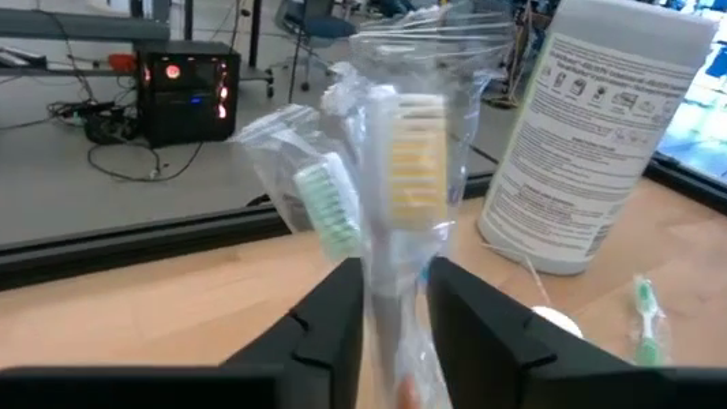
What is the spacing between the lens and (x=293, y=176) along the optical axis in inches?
4.99

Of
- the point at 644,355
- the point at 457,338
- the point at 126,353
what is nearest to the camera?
the point at 457,338

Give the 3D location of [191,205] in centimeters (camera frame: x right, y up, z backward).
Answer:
(-71.2, -0.3, -181.0)

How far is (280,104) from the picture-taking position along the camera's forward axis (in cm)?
300.9

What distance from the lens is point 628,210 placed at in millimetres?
537

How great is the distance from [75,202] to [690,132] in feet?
15.807

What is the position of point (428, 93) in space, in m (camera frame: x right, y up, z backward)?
(0.017, 0.029, -0.116)

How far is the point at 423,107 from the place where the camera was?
10.9cm

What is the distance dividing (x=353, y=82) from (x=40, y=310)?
23.3cm

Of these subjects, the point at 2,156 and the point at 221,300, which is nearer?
the point at 221,300

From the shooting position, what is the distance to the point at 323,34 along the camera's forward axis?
3327 mm

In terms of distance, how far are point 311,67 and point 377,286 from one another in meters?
3.946

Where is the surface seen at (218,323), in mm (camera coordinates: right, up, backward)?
(-86, -71, -261)

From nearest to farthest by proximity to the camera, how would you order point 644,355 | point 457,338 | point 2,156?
point 457,338
point 644,355
point 2,156

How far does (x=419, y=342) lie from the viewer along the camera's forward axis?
0.383 feet

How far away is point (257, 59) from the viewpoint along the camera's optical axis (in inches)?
128.50

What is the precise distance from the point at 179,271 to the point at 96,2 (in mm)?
3396

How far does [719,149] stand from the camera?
3.766 meters

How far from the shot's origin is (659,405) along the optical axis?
3.7 cm

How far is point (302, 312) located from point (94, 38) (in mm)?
2432

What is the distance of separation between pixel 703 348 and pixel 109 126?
8.040ft

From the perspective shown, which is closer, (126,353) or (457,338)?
(457,338)
